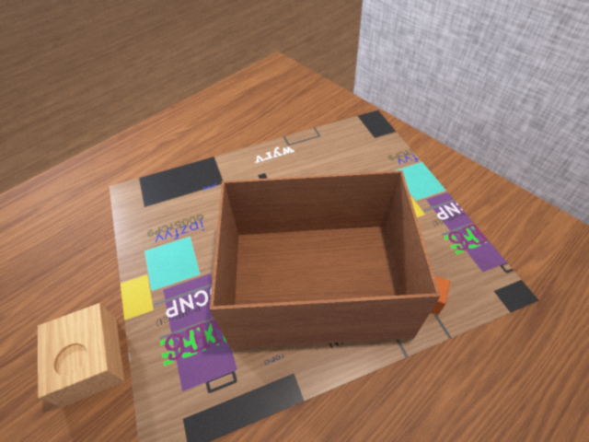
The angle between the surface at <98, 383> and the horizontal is 90 degrees.
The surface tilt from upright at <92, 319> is 90 degrees.
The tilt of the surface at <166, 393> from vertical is 90 degrees.
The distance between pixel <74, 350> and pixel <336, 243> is 26.9 cm.
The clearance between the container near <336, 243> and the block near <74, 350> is 9.8 cm.
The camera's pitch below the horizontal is 53 degrees.
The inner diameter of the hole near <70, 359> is 2.7 cm.
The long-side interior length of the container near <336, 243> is 16.8 cm.
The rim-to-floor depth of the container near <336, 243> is 8.8 cm.
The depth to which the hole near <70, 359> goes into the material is 0.4 cm.
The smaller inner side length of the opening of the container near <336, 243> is 12.6 cm.
